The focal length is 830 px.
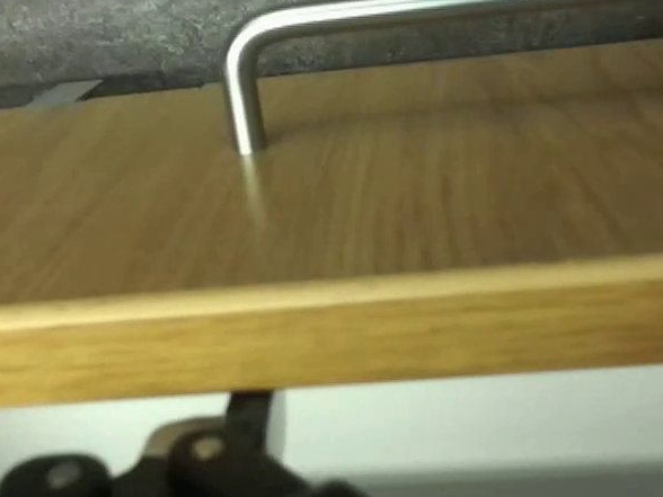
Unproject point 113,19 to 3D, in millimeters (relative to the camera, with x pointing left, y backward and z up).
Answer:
(248, -945, 260)

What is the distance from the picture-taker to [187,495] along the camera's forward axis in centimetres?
10.9

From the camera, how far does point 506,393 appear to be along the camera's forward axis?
0.882 feet

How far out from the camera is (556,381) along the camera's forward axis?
26.6cm

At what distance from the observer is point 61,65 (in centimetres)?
97.2

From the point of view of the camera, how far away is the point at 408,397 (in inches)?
10.73

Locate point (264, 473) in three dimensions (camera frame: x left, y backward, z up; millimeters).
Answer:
(9, -108, -30)

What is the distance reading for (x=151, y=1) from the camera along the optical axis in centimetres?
93.5

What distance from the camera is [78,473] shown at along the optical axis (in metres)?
0.108

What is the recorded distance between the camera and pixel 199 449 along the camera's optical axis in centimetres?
11.4

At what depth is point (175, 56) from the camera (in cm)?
95.9
